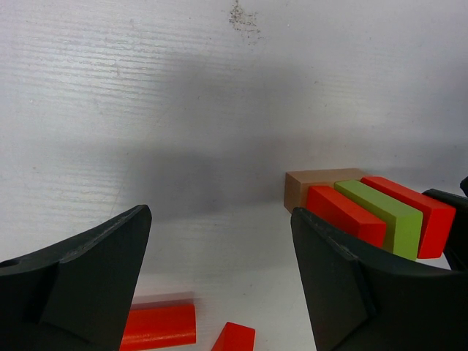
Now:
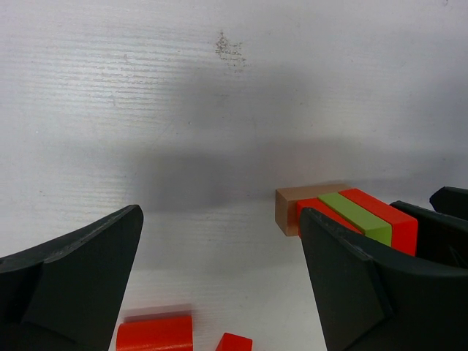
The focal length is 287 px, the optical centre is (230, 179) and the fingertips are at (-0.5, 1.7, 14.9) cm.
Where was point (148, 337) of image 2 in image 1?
[149, 326]
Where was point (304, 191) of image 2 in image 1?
[317, 175]
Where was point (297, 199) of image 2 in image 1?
[311, 182]
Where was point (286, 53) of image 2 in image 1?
[303, 27]
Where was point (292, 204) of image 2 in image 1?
[305, 187]
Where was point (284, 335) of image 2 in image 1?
[287, 324]
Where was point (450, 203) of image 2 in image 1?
out of view
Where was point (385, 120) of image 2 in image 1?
[399, 103]
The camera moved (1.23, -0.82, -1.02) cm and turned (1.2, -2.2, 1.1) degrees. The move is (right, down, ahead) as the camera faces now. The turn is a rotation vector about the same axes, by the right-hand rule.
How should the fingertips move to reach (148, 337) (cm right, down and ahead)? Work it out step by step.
Same point in image 1: (149, 326)
Lens distortion: small
Without the rotation = (149, 326) rotated by (-1.2, 2.2, -1.1) degrees = (163, 334)
Shift in x = 163 − 148 = 15 px
Pixels from centre = 163 − 230 = -67 px
Depth = (focal length × move right − pixels from centre × move ahead) / shift = (287 × 1.23 − (-67) × (-1.02)) / 15 = (353.01 − 68.34) / 15 = 284.67 / 15 = 19.0 cm
Right of the camera ≈ -5.5 cm
Down from the camera ≈ 10.6 cm
From the fingertips = (right, down, depth) − fingertips = (-5.5, 10.6, 19.0) − (-0.5, 1.7, 14.9) = (-5.0, 8.9, 4.1) cm
Between the fingers? no
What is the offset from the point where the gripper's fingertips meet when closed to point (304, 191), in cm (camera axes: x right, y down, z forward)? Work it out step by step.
Same point in image 1: (317, 175)
Lens distortion: small
Without the rotation = (317, 175) rotated by (-1.2, 2.2, -1.1) degrees = (329, 179)
Shift in x = 329 − 304 = 25 px
Pixels from centre = 329 − 230 = 99 px
Depth = (focal length × move right − pixels from centre × move ahead) / shift = (287 × 1.23 − 99 × (-1.02)) / 25 = (353.01 − (-100.98)) / 25 = 453.99 / 25 = 18.2 cm
Right of the camera = (x − centre x) × depth / focal length = (304 − 230) × 18.2 / 287 = 4.7 cm
Down from the camera = (y − centre y) × depth / focal length = (191 − 179) × 18.2 / 287 = 0.8 cm
From the fingertips = (right, down, depth) − fingertips = (4.7, 0.8, 18.2) − (-0.5, 1.7, 14.9) = (5.2, -0.9, 3.3) cm
Between the fingers? no
